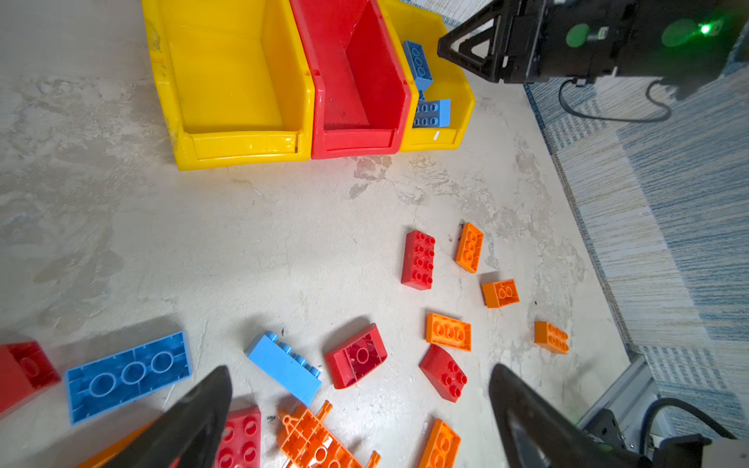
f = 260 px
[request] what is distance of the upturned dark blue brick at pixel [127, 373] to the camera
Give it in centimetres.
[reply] Around 18 centimeters.
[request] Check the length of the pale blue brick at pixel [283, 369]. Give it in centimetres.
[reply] It comes to about 7 centimeters.
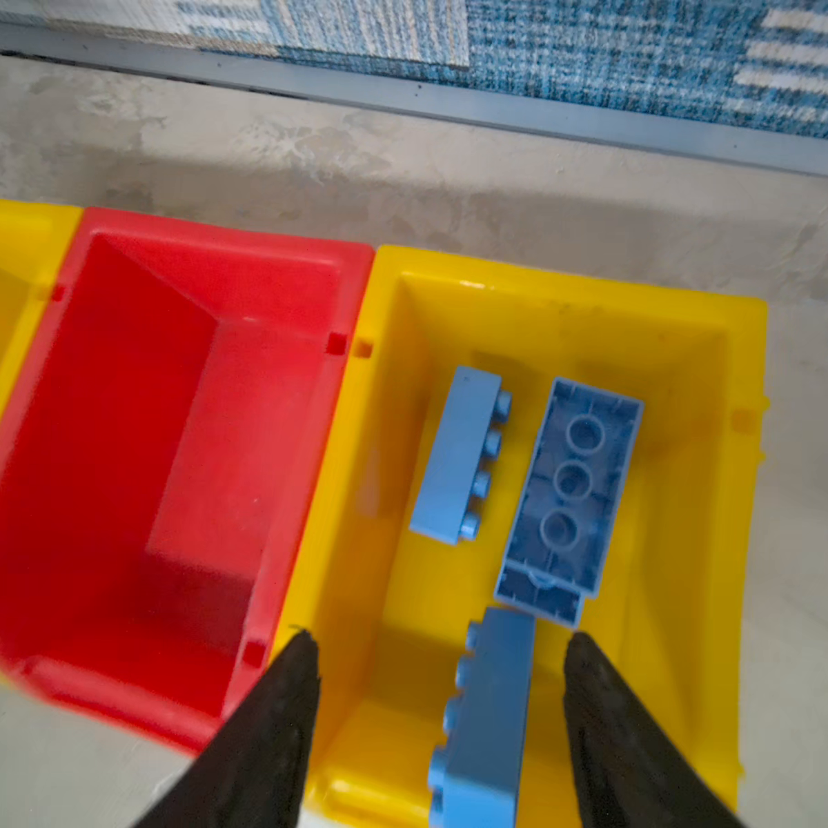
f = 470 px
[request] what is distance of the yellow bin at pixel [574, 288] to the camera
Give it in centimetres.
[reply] Around 14 centimeters.
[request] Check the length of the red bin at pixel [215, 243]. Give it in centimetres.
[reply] It comes to about 19 centimeters.
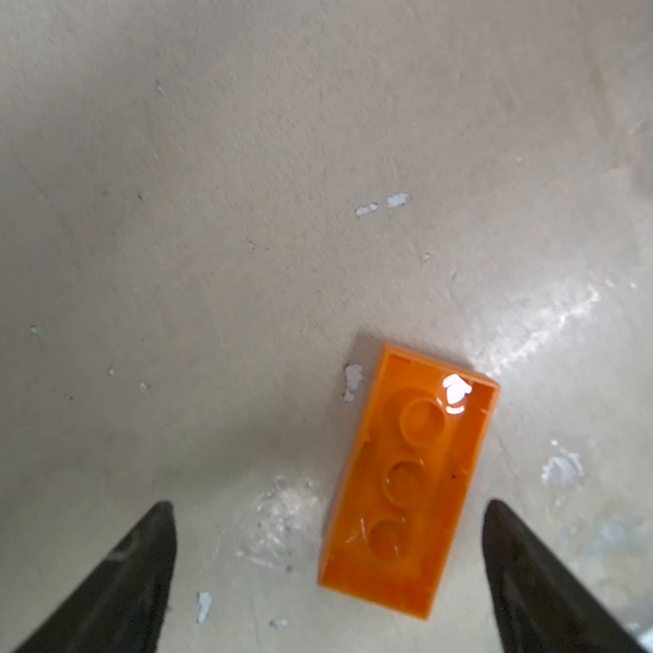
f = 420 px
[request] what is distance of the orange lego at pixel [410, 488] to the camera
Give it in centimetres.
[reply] Around 11 centimeters.
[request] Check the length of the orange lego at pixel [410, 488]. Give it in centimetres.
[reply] It comes to about 6 centimeters.
